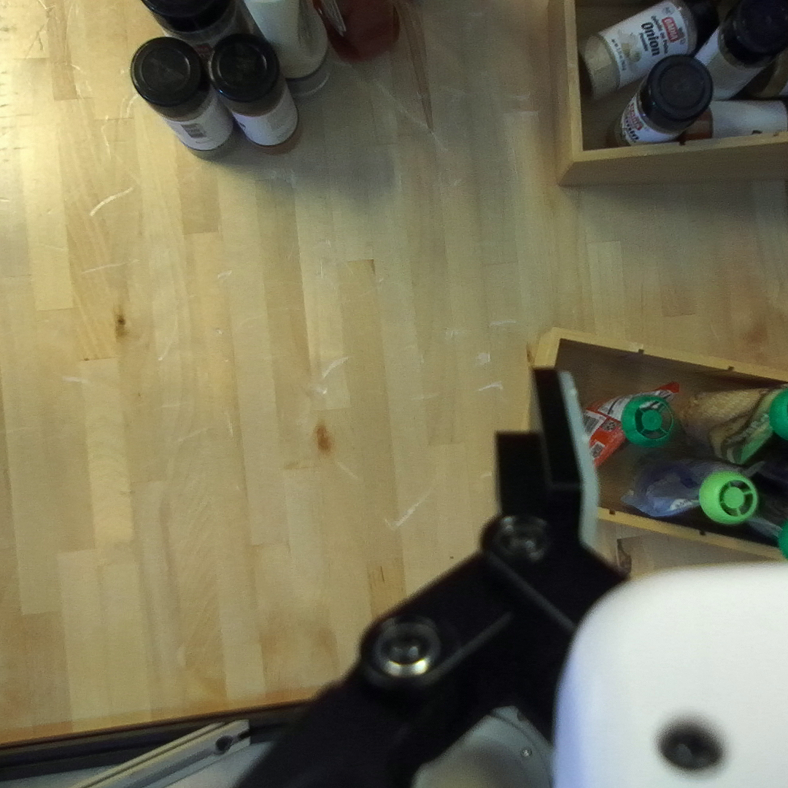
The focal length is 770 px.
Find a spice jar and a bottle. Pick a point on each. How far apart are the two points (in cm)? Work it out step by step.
Spice jar: at (244, 69), depth ~ 48.0 cm
Bottle: at (166, 75), depth ~ 47.9 cm
Difference in the image plane ~ 4.8 cm
Depth difference = 48.0 - 47.9 = 0.1 cm
Total distance = sqrt(difference in the image plane**2 + depth difference**2) = sqrt(4.8**2 + 0.1**2) = 4.8 cm
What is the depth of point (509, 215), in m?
0.605
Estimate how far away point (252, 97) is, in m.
0.483
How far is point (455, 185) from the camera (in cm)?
60.2
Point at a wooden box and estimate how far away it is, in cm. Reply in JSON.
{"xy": [702, 160], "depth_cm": 55.8}
